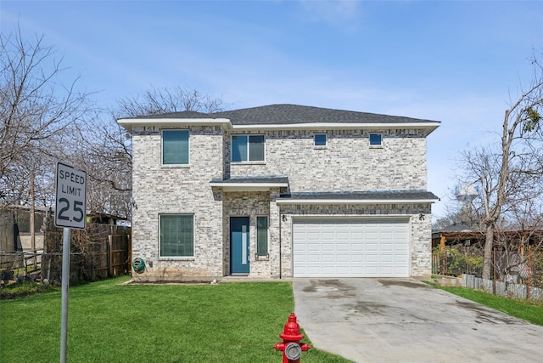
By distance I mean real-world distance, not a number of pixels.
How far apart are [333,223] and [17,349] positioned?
40.7 feet

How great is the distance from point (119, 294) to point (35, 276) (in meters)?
3.37

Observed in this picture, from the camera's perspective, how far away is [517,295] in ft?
50.5

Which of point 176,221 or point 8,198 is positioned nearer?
point 8,198

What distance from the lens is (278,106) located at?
2259cm

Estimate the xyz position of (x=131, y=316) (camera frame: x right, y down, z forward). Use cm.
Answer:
(-297, 287, 1058)

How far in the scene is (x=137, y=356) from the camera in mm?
7438

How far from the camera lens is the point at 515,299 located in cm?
1517

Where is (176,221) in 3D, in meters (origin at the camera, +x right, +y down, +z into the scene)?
(-3.49, 1.46, 18.19)

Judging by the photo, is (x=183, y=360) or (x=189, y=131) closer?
(x=183, y=360)

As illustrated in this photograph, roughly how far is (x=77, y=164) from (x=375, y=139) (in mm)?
15953

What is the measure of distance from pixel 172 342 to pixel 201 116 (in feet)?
37.7

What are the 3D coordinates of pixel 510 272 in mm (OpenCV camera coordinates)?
(8334, 3168, 17375)

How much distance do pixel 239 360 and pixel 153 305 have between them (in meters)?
5.39

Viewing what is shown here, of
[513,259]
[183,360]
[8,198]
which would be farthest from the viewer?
[513,259]

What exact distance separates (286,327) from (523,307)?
35.4 feet

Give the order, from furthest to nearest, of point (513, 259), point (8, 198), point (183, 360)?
point (513, 259) → point (8, 198) → point (183, 360)

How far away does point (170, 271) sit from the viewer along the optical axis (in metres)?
18.0

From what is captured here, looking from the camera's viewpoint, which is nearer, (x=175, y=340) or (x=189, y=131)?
(x=175, y=340)

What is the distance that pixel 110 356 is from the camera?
7.44 m

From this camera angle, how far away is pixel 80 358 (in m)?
7.36

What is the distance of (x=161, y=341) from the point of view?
836 centimetres

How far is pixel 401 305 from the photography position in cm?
1250
